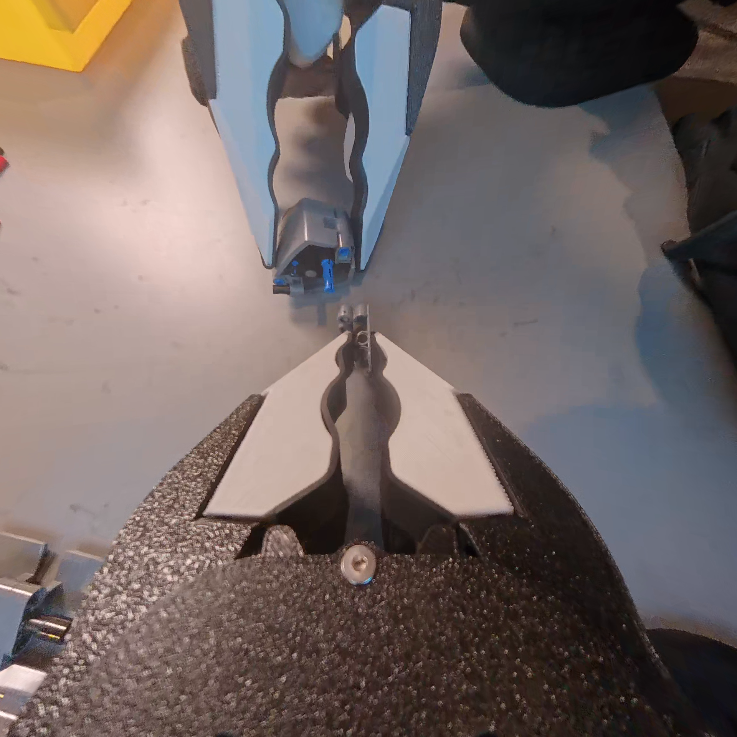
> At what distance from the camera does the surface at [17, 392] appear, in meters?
0.150m.
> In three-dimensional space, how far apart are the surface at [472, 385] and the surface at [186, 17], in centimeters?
18.5cm.
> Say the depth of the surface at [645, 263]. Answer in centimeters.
19.3cm.
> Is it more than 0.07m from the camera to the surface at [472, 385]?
Yes.
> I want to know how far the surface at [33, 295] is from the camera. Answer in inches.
6.5in.
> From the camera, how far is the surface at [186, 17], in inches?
4.2in.
